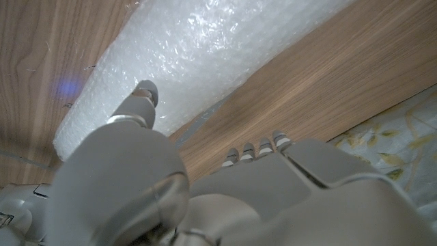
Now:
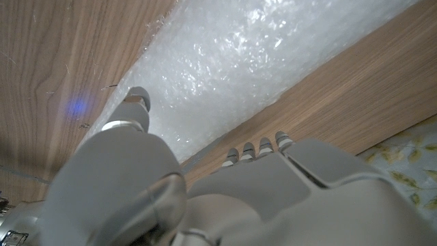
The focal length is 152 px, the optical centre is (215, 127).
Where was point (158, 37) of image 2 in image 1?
[132, 17]
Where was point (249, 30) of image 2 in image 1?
[208, 14]
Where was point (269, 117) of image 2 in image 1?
[247, 102]
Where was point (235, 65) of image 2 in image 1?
[198, 46]
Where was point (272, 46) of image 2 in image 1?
[229, 29]
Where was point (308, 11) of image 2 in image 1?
out of view
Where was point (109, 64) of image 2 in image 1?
[91, 44]
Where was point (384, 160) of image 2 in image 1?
[348, 145]
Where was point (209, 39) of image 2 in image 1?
[174, 20]
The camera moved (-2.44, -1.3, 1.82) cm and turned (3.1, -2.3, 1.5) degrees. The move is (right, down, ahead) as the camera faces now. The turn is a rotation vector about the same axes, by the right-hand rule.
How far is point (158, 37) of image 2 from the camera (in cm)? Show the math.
Same point in image 1: (132, 17)
Lens distortion: small, but non-square pixels can throw off triangulation
Depth by eye ≈ 13.3 cm
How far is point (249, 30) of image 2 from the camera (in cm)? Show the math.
Same point in image 1: (208, 14)
Lens distortion: small, but non-square pixels can throw off triangulation
Depth by eye ≈ 9.9 cm
